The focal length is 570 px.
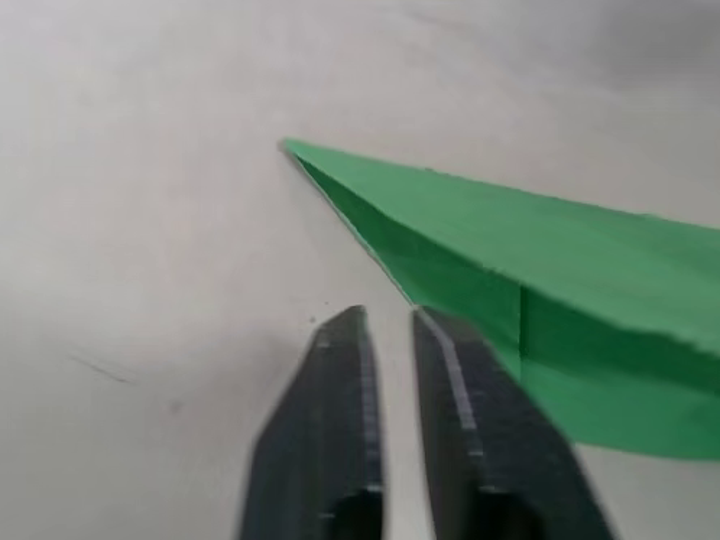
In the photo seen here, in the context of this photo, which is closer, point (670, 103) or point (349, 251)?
point (349, 251)

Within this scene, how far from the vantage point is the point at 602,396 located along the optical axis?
0.509 feet

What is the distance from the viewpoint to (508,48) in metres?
0.22

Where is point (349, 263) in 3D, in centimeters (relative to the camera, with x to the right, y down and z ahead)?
(-0.3, -0.2, 15.7)

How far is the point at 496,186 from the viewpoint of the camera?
18.1cm

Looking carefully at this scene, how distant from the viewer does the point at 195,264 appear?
0.491ft

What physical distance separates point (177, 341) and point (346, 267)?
0.05 meters

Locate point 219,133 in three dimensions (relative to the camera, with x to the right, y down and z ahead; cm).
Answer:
(-4.3, -4.1, 17.3)

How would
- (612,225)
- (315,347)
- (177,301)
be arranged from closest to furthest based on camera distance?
(315,347)
(177,301)
(612,225)

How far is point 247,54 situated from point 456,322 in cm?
14.4

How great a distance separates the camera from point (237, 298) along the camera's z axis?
147mm

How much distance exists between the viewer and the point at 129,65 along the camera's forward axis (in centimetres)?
18.2

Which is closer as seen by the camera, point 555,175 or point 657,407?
point 657,407

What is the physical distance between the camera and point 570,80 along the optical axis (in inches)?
8.63

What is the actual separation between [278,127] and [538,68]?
106 millimetres

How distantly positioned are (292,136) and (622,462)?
13.1cm

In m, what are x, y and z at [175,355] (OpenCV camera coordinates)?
(-0.045, 0.021, 0.136)

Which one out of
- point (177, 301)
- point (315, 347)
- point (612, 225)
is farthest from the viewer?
point (612, 225)

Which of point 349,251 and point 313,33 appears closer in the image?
point 349,251

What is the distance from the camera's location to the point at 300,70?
0.19 meters

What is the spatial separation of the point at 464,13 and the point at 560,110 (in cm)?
5.4

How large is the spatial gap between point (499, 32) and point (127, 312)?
171mm

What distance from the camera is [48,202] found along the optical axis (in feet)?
0.50
